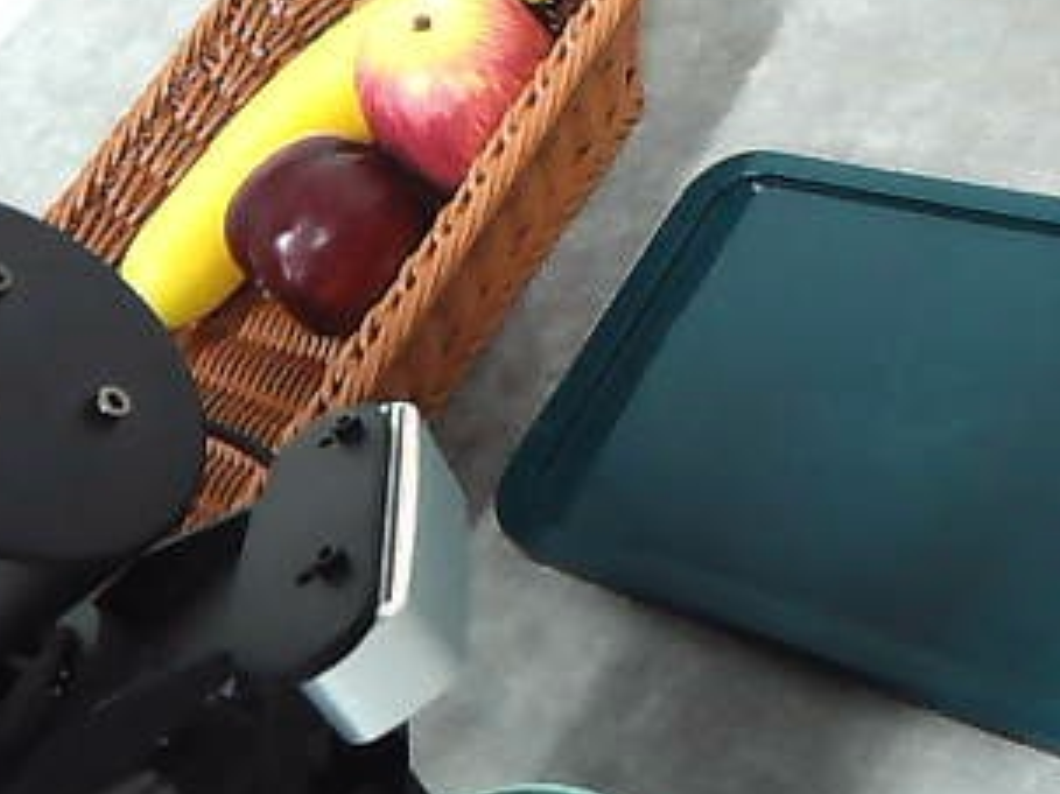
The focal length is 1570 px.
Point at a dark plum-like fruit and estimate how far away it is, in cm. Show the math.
Location: (316, 229)
Edges: (267, 296), (380, 154)
Size in the image = √((380 − 267)² + (296 − 154)²) = 181 px
Physical size ≈ 6.1 cm
Distance = focal length × physical size / size in the image = 1570 × 6.1 / 181 = 52.9 cm
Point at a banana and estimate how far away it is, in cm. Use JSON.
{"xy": [292, 134], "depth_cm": 57.0}
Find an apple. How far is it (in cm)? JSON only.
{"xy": [453, 75], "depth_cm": 52.2}
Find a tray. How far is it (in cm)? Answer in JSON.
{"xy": [1026, 466], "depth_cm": 43.3}
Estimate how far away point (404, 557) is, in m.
0.248
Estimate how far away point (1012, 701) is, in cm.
39.3
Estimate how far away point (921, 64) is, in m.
0.544
